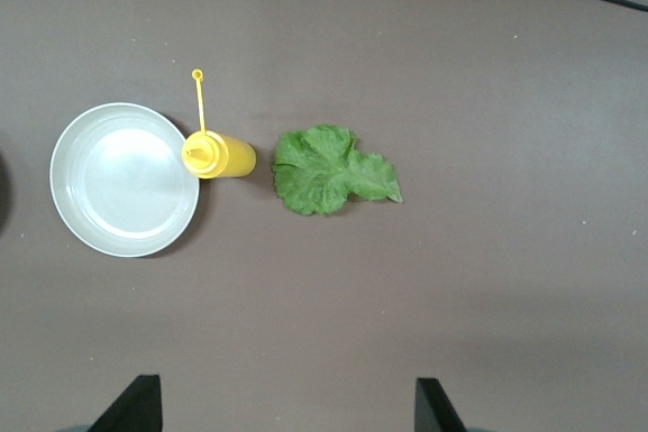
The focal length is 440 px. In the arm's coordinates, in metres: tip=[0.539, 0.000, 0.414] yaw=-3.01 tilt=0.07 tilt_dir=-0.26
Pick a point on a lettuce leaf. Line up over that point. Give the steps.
Lettuce leaf: pixel (319, 166)
Spot straight below the gripper: (330, 246)
Offset right in the picture ~ -0.011 m
Offset up in the picture ~ 0.104 m
Picture right, in the arm's axes = (cos(yaw), sin(yaw)) = (cos(-3.01), sin(-3.01)) = (-0.991, -0.131)
Picture up, in the arm's axes = (-sin(yaw), cos(yaw)) = (0.131, -0.991)
Move = offset right * picture right + offset up * picture up = -0.011 * (-0.991, -0.131) + 0.104 * (0.131, -0.991) = (0.025, -0.102) m
Target = tip + move = (0.539, 0.000) + (0.025, -0.102) = (0.564, -0.102) m
Distance to move = sqrt(0.025**2 + (-0.102)**2) = 0.105 m
Lined up to begin with (within 0.02 m)? 0.105 >= 0.02, so no
